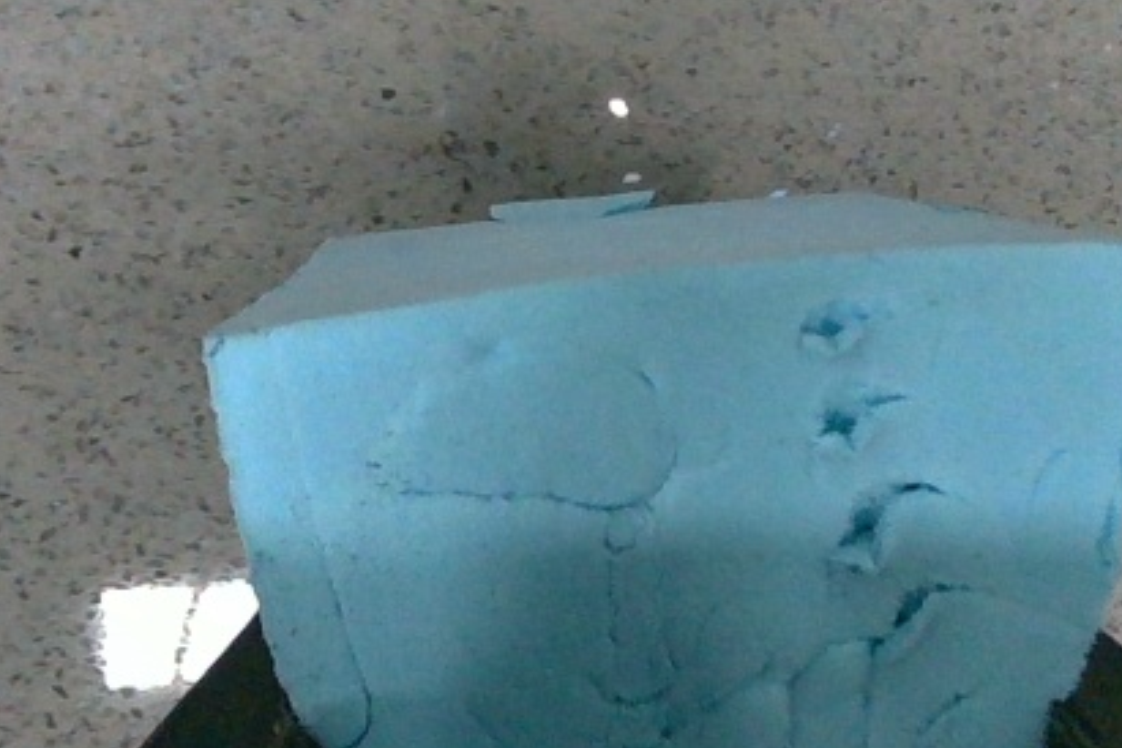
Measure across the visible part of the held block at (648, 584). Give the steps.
True size ≈ 5.6 cm
Edge pixels: (255, 584), (1115, 584)
Size in pixels = 1115 - 255 = 860 px
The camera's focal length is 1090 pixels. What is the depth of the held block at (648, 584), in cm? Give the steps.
Distance = focal length × true size / size in pixels = 1090 × 5.6 / 860 = 7.1 cm
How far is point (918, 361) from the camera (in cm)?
6.8
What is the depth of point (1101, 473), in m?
0.070
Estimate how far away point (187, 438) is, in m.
0.222
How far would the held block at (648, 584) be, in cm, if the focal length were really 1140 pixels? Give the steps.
Distance = focal length × true size / size in pixels = 1140 × 5.6 / 860 = 7.4 cm
